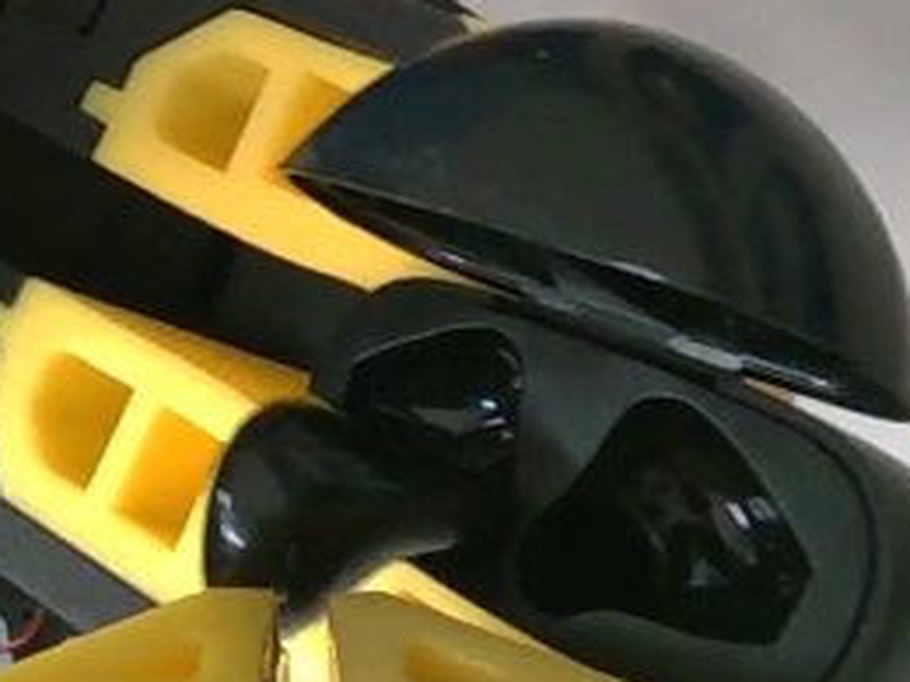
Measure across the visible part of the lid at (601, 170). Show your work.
Real size ≈ 3.8 cm
Endpoints: (375, 83), (904, 288)
Apparent size = √((904 − 375)² + (288 − 83)²) = 567 px
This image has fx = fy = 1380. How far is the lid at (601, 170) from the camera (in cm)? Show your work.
Depth = focal length × real size ÷ apparent size = 1380 × 3.8 ÷ 567 = 9.2 cm
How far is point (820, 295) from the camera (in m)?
0.085
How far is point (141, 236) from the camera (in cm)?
16.0
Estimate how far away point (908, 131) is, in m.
0.302
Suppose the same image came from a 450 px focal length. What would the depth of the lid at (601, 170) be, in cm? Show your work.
Depth = focal length × real size ÷ apparent size = 450 × 3.8 ÷ 567 = 3.0 cm
